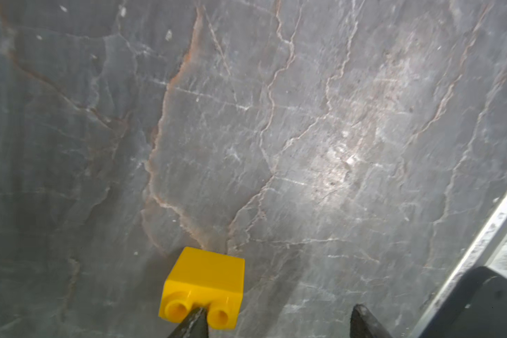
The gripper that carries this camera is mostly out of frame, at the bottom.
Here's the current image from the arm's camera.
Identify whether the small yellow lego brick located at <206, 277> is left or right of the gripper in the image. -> Confirmed: left.
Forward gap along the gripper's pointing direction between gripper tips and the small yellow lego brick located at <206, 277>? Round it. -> Close to 1 cm.
